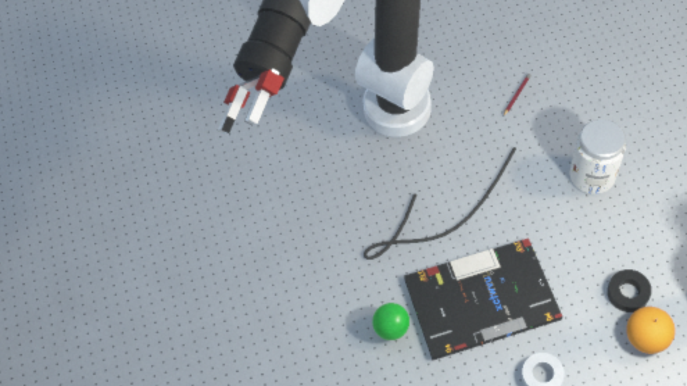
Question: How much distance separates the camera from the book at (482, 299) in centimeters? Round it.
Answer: 132

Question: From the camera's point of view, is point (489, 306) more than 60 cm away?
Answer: Yes

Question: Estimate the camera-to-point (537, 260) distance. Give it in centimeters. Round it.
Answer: 134

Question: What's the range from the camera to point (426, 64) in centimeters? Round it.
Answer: 141

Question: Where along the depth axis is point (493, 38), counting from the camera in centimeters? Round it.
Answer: 160

